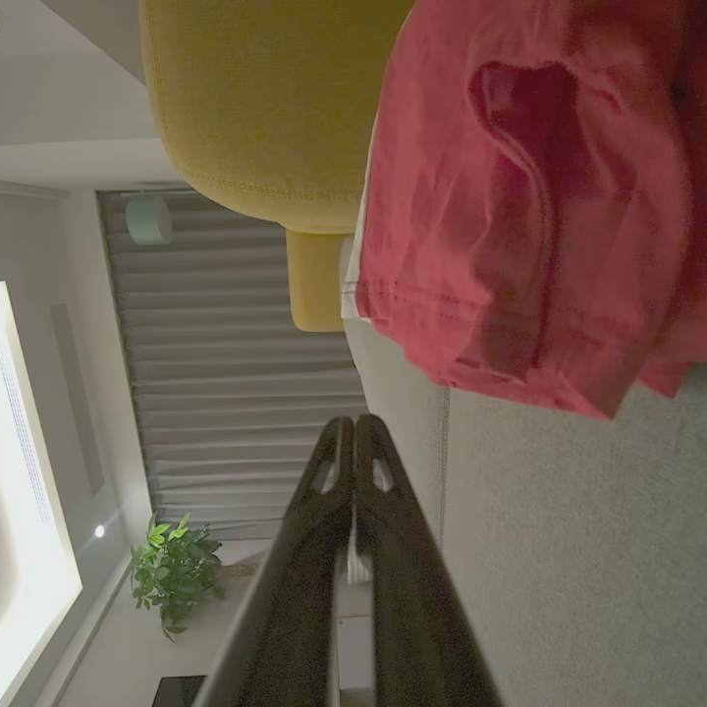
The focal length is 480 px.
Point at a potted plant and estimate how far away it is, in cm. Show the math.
Pixel: (175, 574)
Edge pixels: (135, 605), (209, 537)
Span in pixels = √((209 − 135)² + (605 − 537)²) = 100 px
Real span ≈ 72.6 cm
Depth = focal length × real span / span in pixels = 480 × 72.6 / 100 = 348.5 cm
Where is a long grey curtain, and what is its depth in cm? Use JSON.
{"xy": [232, 324], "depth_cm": 392.2}
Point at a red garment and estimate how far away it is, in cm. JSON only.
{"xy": [585, 216], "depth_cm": 11.7}
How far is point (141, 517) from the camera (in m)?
4.387
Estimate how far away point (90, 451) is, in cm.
397.1
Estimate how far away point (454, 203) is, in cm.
15.0
